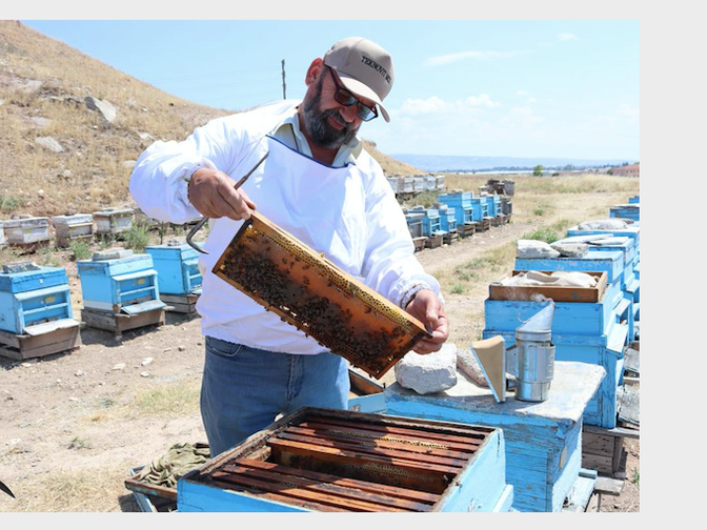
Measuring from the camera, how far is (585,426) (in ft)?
14.3

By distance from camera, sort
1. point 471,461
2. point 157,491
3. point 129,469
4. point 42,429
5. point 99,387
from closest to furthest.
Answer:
point 471,461, point 157,491, point 129,469, point 42,429, point 99,387

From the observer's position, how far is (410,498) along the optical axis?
57.3 inches

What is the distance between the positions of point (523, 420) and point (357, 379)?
230 cm

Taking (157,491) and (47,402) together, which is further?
(47,402)

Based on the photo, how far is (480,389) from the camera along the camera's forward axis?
126 inches

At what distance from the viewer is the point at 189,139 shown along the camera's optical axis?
2066mm

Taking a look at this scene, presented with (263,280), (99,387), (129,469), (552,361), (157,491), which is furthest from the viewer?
(99,387)

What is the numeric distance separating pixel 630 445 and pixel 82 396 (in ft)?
15.7

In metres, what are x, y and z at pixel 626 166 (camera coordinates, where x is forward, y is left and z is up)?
(67.08, -27.78, 10.03)

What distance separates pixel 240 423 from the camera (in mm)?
2090

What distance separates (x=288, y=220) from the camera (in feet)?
6.82

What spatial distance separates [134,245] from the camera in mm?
11622

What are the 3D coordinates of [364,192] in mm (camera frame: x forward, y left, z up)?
(2330, -39, 261)

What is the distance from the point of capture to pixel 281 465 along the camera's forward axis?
67.9 inches

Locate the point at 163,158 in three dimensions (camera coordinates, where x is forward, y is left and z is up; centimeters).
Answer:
(190, 57, 32)

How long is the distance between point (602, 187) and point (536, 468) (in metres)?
38.9

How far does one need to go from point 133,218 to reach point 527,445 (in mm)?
11079

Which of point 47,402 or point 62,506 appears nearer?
point 62,506

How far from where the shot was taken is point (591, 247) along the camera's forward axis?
18.1 feet

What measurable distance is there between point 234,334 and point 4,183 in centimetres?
1785

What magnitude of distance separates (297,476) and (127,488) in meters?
2.82

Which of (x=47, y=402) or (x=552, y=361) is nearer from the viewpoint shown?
(x=552, y=361)
